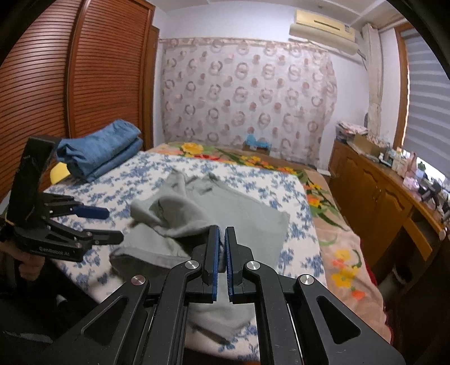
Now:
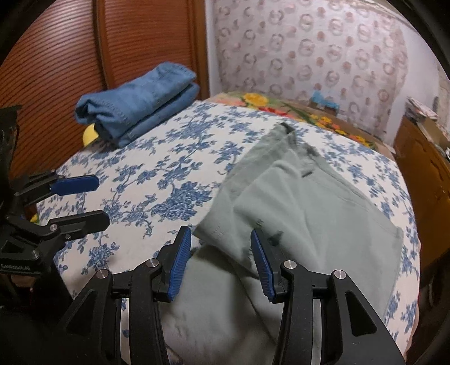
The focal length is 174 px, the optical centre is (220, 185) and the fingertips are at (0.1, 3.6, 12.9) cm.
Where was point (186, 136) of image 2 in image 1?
[133, 176]
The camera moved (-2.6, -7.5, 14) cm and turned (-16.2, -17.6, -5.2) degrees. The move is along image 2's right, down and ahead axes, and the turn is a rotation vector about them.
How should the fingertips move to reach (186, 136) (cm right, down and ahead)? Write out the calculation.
In image 1: (133, 176)
Lens distortion: small
Corrected for the turn = (133, 176) rotated by (16.2, 17.6, 5.2) degrees = (193, 122)
Parallax in y = 122 − 136 = -14 px
Pixels from centre = 122 − 185 = -63 px
Depth = (focal length × move down − pixels from centre × move ahead) / parallax = (174 × (-7.5) − (-63) × 14) / (-14) = (-1305 − (-882)) / (-14) = -423 / (-14) = 30.2 cm
Right of the camera ≈ -6.1 cm
Down from the camera ≈ -8.9 cm
Offset = (right, down, depth) − fingertips = (-6.1, -8.9, 30.2) − (0.1, 3.6, 12.9) = (-6.2, -12.5, 17.3) cm
Between the fingers? no
